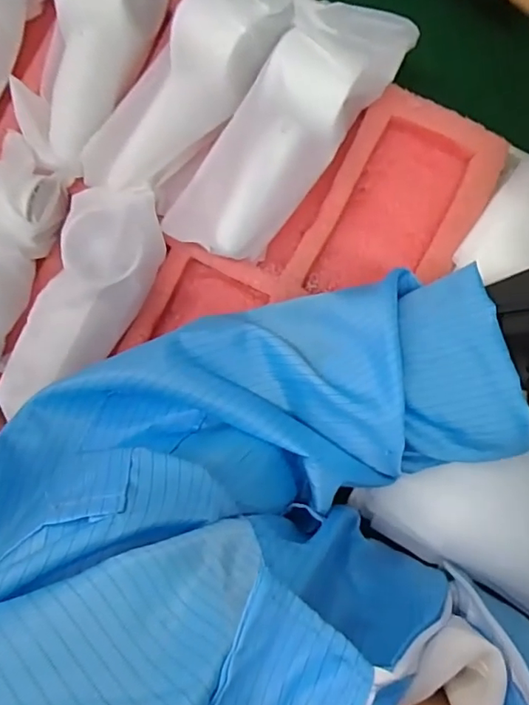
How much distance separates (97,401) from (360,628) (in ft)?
0.558

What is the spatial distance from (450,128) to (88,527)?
0.341m

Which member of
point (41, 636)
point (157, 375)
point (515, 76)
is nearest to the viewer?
point (41, 636)

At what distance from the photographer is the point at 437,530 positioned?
1.192 feet

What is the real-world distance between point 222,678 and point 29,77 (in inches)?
15.73

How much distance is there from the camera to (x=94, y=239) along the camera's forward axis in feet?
1.156

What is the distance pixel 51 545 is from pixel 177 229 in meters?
0.229

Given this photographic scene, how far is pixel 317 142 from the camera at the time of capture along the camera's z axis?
35.0 centimetres

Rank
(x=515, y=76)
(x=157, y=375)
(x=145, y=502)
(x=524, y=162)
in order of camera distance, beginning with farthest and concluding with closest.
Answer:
(x=515, y=76) → (x=524, y=162) → (x=157, y=375) → (x=145, y=502)

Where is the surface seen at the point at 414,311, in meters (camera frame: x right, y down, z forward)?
(0.092, -0.025, 0.322)

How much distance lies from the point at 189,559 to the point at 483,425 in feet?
0.598

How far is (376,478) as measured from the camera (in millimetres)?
328

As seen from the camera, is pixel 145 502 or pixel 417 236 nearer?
pixel 145 502

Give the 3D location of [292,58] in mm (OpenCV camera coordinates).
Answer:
(18, -184, 332)

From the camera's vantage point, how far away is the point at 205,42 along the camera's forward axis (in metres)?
0.340

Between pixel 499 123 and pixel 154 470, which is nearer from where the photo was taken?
pixel 154 470

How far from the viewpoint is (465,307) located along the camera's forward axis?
31.1 cm

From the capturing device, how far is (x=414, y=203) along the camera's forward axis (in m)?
0.385

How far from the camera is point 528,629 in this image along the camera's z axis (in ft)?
1.034

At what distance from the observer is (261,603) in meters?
0.177

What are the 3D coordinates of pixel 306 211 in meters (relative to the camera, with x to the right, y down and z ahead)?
(0.031, -0.104, 0.389)

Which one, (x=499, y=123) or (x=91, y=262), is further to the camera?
(x=499, y=123)

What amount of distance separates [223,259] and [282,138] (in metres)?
0.090
